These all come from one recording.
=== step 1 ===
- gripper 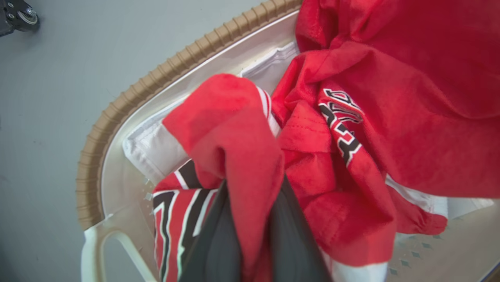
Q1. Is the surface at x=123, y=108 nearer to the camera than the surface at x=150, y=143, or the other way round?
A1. Closer: the surface at x=123, y=108

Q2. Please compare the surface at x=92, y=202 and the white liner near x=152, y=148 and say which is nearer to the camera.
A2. the surface at x=92, y=202

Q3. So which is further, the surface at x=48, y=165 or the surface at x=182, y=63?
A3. The surface at x=48, y=165 is more distant.

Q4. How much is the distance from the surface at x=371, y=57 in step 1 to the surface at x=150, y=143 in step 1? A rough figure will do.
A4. 17 centimeters

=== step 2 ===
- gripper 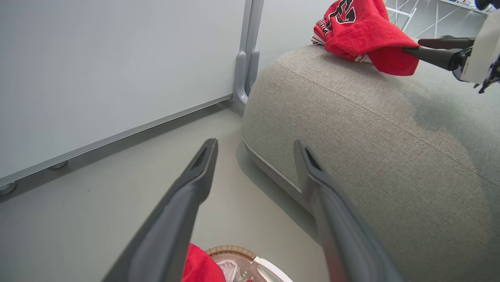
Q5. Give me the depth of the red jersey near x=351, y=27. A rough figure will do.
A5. Estimated at 33 centimeters.

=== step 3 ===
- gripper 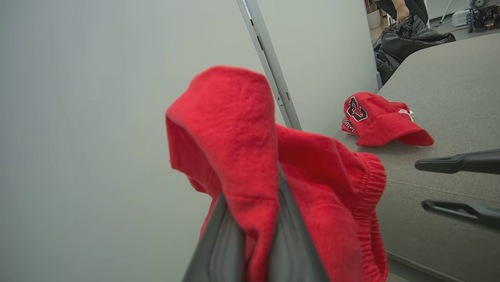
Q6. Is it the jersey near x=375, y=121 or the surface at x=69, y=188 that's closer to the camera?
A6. It looks like the surface at x=69, y=188 is nearer.

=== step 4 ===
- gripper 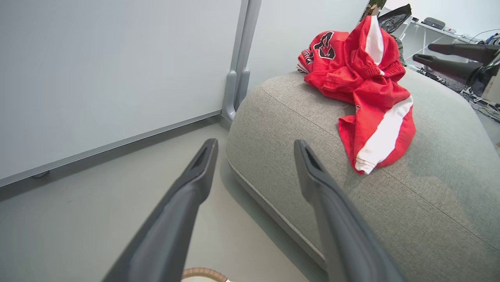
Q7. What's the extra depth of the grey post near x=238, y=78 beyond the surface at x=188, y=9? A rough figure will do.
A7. It's 27 centimeters deeper.

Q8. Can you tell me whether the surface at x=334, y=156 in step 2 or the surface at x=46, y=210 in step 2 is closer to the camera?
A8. That's the surface at x=334, y=156 in step 2.

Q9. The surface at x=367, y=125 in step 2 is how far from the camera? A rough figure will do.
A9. Estimated at 29 centimeters.

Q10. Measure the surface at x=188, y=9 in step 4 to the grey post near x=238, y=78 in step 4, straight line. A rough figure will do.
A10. They're about 30 centimeters apart.

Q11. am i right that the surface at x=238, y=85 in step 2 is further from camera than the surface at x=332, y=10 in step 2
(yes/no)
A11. Yes

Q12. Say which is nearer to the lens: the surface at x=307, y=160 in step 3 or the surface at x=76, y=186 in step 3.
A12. The surface at x=307, y=160 in step 3 is closest.

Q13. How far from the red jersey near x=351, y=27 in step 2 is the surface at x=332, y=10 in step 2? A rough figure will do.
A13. Close to 17 centimeters.

